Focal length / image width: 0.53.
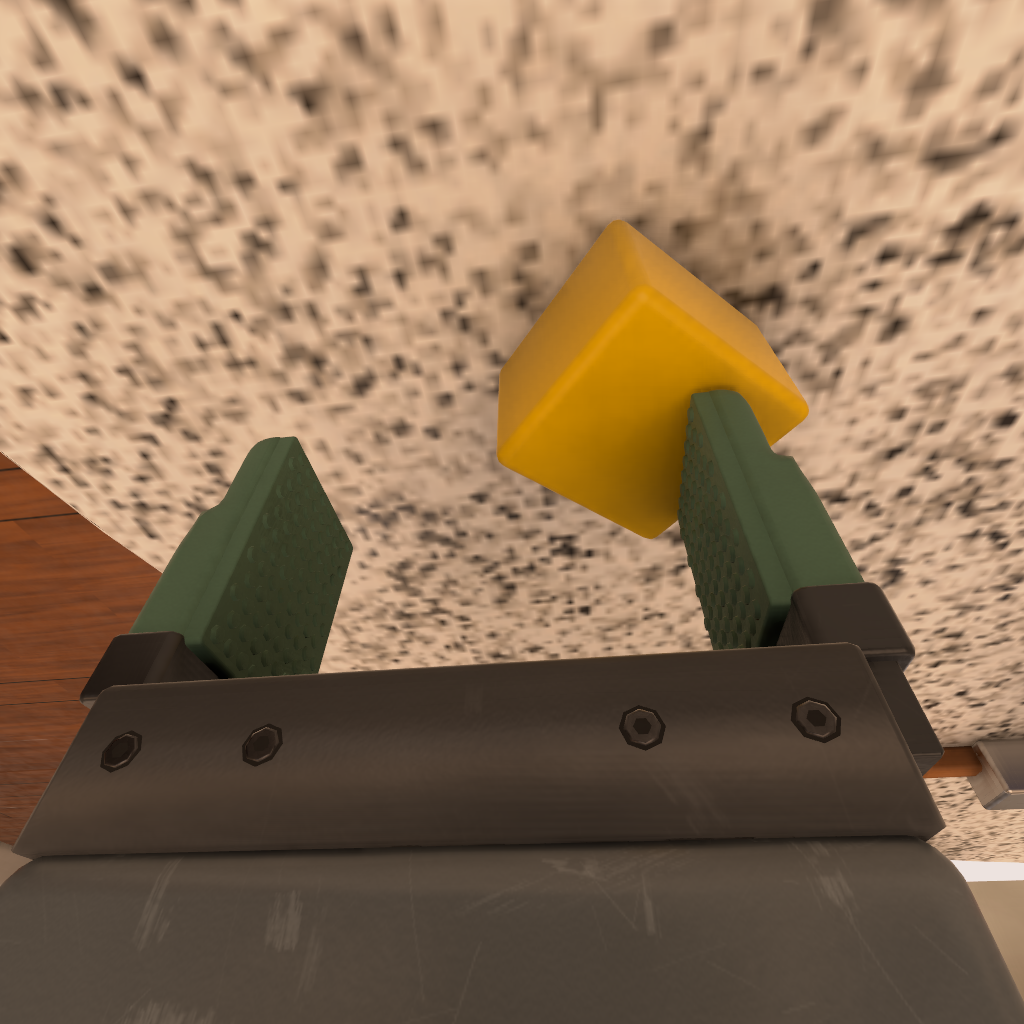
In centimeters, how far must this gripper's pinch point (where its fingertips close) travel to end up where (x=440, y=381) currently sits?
4.3

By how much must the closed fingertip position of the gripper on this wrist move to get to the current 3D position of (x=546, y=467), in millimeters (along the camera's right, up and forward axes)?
(11, 3, -3)

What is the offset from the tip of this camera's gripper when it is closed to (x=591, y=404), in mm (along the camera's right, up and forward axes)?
(19, 15, -15)

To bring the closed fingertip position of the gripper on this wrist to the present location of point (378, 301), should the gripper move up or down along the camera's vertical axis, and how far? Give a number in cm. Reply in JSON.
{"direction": "up", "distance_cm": 4.6}

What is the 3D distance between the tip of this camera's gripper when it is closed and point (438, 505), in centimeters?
6.5

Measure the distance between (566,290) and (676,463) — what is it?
1.90 inches

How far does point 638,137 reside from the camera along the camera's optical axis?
0.117 metres

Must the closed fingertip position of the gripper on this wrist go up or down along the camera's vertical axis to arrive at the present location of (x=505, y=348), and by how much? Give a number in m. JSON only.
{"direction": "up", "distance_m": 0.036}

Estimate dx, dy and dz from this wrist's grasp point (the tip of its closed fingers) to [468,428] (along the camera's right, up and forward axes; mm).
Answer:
(-10, 18, 38)

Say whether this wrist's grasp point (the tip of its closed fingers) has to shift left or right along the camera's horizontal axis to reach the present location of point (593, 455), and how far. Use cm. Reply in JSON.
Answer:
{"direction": "right", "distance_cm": 2.1}

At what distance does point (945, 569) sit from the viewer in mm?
215

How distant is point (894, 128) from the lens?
115mm

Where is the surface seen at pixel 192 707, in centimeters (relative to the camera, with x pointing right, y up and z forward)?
(-4.0, -2.4, 6.9)

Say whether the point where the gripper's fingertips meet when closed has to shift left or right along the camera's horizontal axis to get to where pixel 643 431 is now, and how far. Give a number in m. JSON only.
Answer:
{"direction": "right", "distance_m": 0.031}

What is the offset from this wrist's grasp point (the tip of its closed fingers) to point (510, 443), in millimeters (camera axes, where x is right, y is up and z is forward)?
(3, 8, -7)

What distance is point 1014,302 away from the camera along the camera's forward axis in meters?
0.141

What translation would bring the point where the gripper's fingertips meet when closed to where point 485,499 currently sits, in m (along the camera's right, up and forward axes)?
(-0.006, -0.003, 0.059)

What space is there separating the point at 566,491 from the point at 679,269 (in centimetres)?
5.7

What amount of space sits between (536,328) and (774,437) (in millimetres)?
62

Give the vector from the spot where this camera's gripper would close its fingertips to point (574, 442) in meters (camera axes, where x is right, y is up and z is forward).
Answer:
(0.017, 0.008, -0.008)
